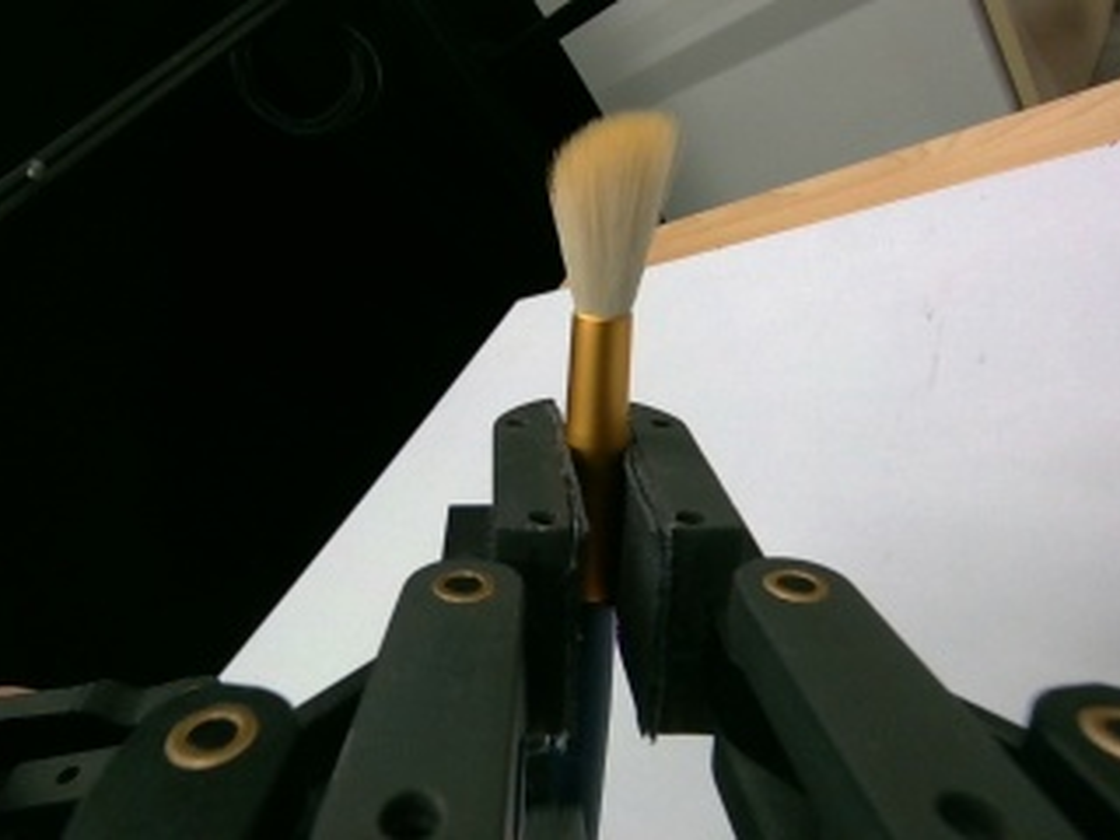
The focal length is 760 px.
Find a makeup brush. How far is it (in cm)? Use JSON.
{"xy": [614, 159], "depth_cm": 8.5}
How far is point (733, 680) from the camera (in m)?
0.07
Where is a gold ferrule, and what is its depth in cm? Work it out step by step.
Location: (596, 411)
Endpoints: (592, 600), (601, 320)
Apparent size = √((601 − 592)² + (600 − 320)²) = 280 px
True size ≈ 3.5 cm
Depth = focal length × true size ÷ apparent size = 760 × 3.5 ÷ 280 = 9.5 cm
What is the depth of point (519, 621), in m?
0.07
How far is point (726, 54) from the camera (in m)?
1.42
